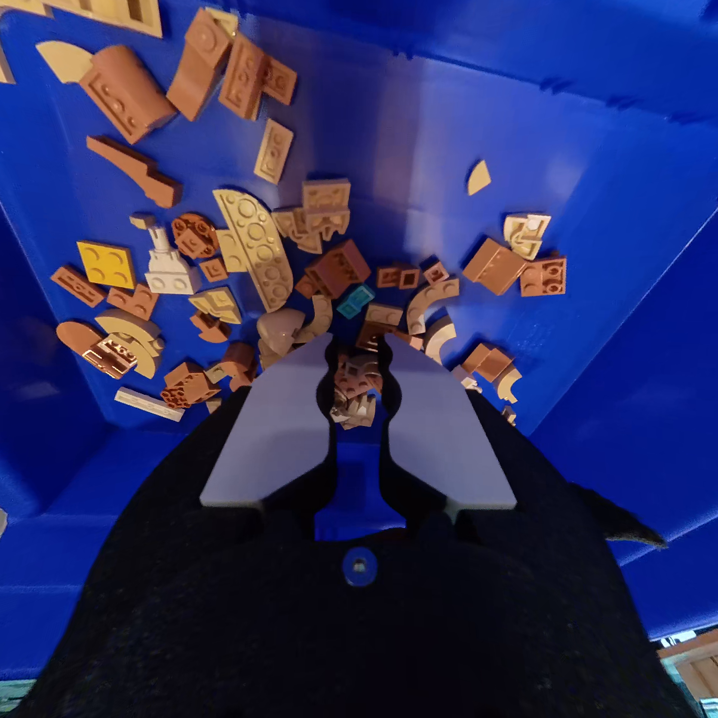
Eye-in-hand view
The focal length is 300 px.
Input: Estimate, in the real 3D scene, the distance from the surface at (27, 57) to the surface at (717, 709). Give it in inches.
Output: Somewhere around 276.8 inches.
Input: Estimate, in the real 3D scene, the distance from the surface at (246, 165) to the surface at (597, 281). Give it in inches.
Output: Somewhere around 5.9 inches.
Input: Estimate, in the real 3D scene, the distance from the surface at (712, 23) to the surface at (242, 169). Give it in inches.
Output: Somewhere around 4.4 inches.
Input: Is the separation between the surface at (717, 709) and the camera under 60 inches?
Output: No.
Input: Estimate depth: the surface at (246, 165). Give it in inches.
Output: Depth: 4.0 inches.
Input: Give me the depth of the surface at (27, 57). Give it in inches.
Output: 3.3 inches.
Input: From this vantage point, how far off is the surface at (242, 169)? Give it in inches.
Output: I'd say 4.0 inches.
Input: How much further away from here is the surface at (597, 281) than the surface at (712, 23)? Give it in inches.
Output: 3.2 inches more distance.
